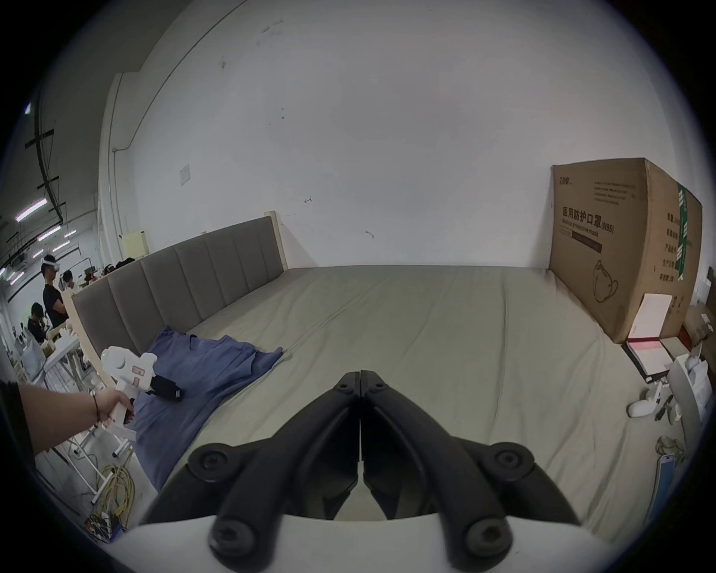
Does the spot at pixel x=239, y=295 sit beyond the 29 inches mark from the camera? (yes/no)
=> yes
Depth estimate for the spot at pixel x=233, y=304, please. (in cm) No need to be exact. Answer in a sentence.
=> From where the picture was taken, the spot at pixel x=233, y=304 is about 89 centimeters away.
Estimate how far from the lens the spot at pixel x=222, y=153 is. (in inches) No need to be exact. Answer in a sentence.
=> The spot at pixel x=222, y=153 sits 46 inches from the camera.
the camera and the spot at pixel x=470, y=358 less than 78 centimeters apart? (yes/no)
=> yes
